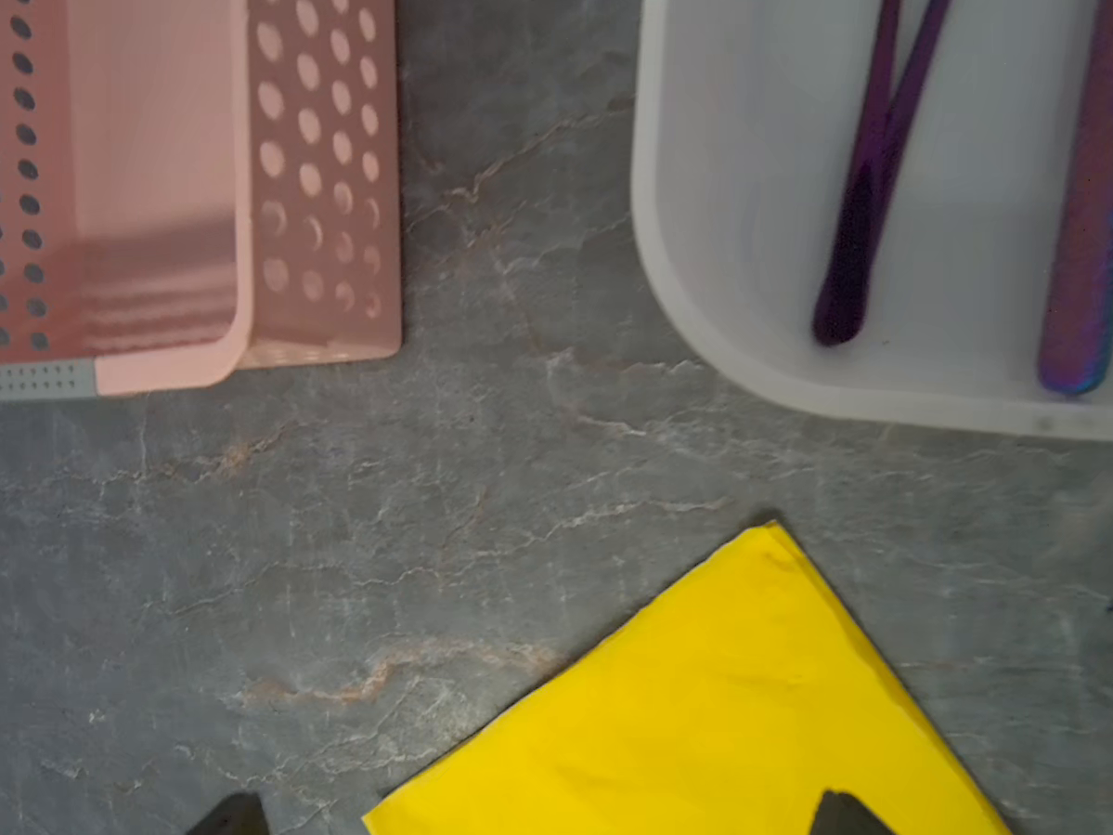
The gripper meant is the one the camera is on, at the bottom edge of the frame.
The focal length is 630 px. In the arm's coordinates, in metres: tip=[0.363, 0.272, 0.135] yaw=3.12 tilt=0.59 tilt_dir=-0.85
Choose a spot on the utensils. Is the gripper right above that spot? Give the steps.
Utensils: pixel (1093, 176)
Spot straight below the gripper: (682, 618)
Offset right in the image ~ 0.099 m
Offset up in the image ~ 0.114 m
Image right, in the arm's axes = (cos(yaw), sin(yaw)) = (cos(3.12), sin(3.12)) = (-1.000, 0.022)
Image up, in the arm's axes = (-sin(yaw), cos(yaw)) = (-0.022, -1.000)
Move = offset right * image right + offset up * image up = 0.099 * (-1.000, 0.022) + 0.114 * (-0.022, -1.000) = (-0.102, -0.112) m
Target = tip + move = (0.363, 0.272) + (-0.102, -0.112) = (0.261, 0.160) m
Length of the move = sqrt((-0.102)**2 + (-0.112)**2) = 0.151 m
Lined up (within 0.02 m)? 0.151 >= 0.02, so no
